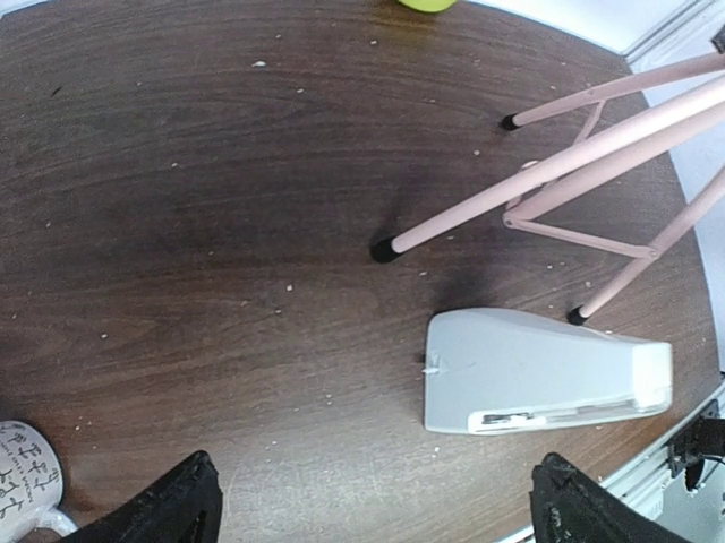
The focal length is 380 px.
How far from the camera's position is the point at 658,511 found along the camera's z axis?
1.292 ft

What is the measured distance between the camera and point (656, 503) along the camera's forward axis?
15.53 inches

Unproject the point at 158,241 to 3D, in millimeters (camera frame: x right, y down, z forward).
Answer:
(-178, -34, 281)

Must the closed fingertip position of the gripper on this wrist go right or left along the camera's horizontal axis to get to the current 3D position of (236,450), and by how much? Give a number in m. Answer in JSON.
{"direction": "left", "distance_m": 0.109}

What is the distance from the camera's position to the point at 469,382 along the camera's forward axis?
27.6cm

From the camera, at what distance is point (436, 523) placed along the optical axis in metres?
0.303

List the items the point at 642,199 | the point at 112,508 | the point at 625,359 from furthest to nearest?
the point at 642,199
the point at 112,508
the point at 625,359

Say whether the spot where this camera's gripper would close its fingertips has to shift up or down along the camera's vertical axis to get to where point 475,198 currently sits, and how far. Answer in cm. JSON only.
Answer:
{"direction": "up", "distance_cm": 11.0}

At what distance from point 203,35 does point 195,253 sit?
0.250 metres

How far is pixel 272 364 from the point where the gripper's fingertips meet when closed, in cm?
21.4

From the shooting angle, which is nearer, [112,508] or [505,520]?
[112,508]

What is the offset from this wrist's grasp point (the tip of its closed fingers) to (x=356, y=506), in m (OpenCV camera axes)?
(-0.015, 0.138, 0.193)

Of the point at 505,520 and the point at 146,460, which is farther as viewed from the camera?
the point at 505,520

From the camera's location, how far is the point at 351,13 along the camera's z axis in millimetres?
389

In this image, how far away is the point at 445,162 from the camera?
380 mm

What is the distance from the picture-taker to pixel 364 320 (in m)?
0.321

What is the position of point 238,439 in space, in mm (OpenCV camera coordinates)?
(-106, 124, 271)

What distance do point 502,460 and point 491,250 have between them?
213mm

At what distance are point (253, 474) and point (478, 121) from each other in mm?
429

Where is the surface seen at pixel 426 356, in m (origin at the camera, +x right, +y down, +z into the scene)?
(0.048, 0.066, 0.331)

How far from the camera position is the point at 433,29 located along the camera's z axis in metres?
0.423

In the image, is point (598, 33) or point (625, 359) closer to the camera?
point (625, 359)

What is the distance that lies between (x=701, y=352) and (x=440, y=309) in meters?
0.545

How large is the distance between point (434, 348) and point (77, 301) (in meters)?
0.308

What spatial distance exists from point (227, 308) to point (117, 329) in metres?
0.096

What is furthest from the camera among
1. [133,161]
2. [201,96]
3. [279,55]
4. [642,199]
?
[642,199]

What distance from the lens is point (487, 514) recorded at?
0.319 m
